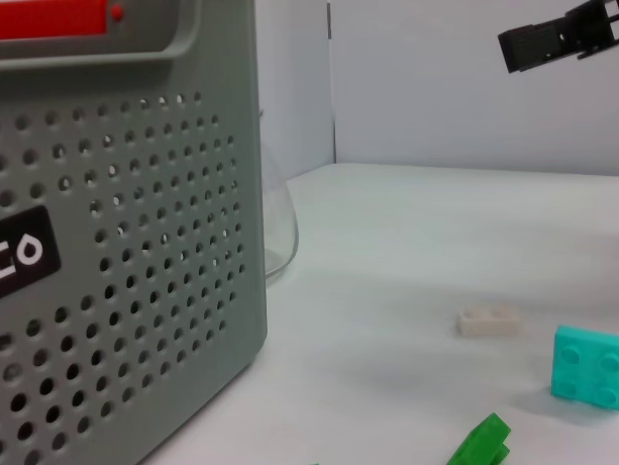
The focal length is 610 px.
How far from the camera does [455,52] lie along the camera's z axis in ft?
2.478

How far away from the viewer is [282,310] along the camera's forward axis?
0.389 m

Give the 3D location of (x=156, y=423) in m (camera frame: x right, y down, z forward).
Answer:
(-0.061, 0.076, 0.244)

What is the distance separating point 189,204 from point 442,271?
0.241 metres

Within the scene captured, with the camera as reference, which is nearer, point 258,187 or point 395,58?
point 258,187

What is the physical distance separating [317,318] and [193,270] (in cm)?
13.5

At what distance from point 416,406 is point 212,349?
96 millimetres

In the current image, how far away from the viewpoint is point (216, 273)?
27.2 centimetres

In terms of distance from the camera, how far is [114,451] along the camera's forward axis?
0.226 metres

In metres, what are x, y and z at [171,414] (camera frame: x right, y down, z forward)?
(-0.057, 0.075, 0.253)

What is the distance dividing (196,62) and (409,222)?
0.349 metres

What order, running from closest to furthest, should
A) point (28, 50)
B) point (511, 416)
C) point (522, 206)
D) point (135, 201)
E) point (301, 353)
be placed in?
point (135, 201) < point (511, 416) < point (301, 353) < point (28, 50) < point (522, 206)

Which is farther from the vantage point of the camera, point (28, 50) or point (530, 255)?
point (530, 255)

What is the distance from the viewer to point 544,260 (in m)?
0.452

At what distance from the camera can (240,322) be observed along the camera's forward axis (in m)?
0.295

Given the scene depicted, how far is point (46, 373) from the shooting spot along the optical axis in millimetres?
196

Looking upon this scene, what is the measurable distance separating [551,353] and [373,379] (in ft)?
0.316

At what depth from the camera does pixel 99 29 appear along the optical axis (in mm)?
371

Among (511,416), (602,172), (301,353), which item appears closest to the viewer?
(511,416)

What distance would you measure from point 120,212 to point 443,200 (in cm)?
46.0

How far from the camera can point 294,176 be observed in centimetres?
78.8

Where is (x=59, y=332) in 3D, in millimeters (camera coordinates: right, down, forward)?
(-80, 32, 199)

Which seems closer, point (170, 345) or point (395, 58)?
point (170, 345)
